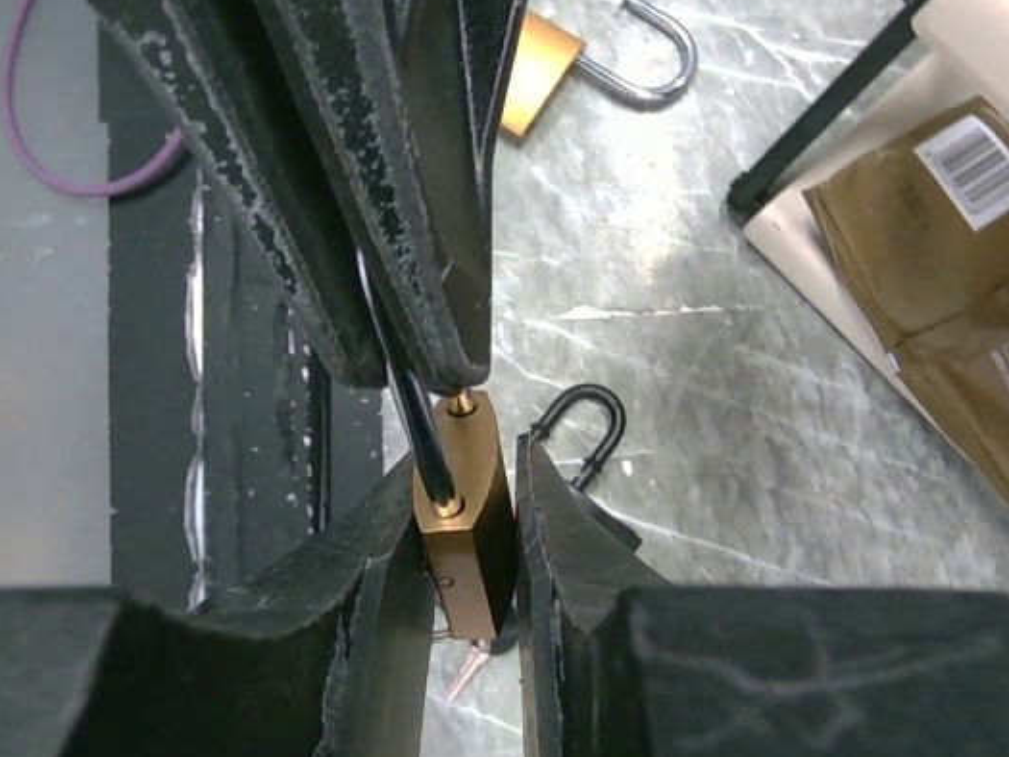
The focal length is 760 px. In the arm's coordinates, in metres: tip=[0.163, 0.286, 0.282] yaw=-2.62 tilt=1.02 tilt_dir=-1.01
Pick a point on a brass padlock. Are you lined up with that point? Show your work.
Brass padlock: at (473, 533)
Going straight down, the gripper lands at: (475, 458)
Error right in the image ≈ 0.005 m
Error up in the image ≈ -0.012 m
Image right, in the arm's axes = (cos(yaw), sin(yaw)) = (cos(-2.62), sin(-2.62)) = (-0.867, -0.498)
Image up, in the arm's axes = (-sin(yaw), cos(yaw)) = (0.498, -0.867)
Move = error right × image right + error up × image up = 0.005 × (-0.867, -0.498) + (-0.012) × (0.498, -0.867) = (-0.010, 0.008) m
Goal = tip + move = (0.163, 0.286) + (-0.010, 0.008) = (0.153, 0.294) m
Length of the move = √((-0.010)² + 0.008²) = 0.013 m
Lined up (within 0.02 m)? 0.013 < 0.02, so yes
